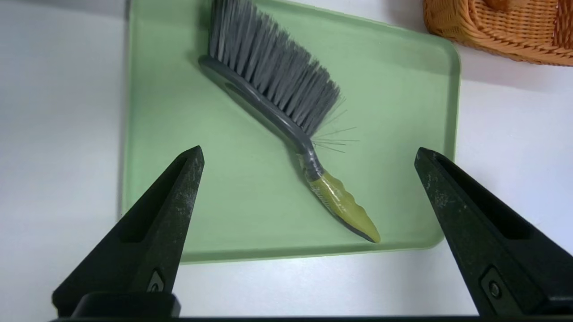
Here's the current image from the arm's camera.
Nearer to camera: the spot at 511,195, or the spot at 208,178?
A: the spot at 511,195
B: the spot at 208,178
B
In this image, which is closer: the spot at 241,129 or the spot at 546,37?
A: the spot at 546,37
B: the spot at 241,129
B
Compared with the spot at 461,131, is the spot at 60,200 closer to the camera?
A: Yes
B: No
A
